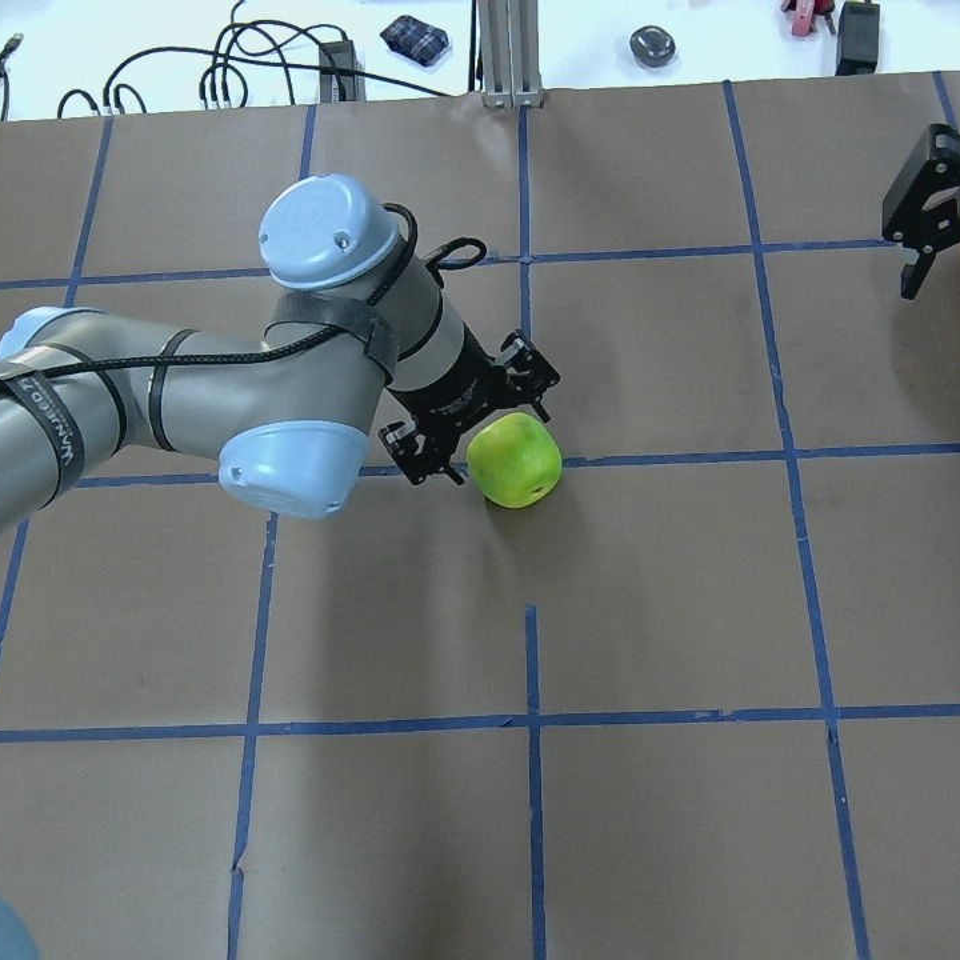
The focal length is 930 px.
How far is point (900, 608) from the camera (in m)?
0.806
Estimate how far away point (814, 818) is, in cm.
74.3
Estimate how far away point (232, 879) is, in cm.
74.6
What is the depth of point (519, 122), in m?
1.051
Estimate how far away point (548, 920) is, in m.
0.718
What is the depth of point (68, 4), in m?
1.303
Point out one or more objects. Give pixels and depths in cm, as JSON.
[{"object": "aluminium frame post", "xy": [508, 31], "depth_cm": 97.4}, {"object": "black power adapter", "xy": [859, 23], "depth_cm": 117.4}, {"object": "grey computer mouse", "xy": [652, 46], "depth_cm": 118.9}]
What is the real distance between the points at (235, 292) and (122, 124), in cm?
29.2
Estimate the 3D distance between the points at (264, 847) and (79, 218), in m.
0.715
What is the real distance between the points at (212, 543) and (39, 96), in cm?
75.0
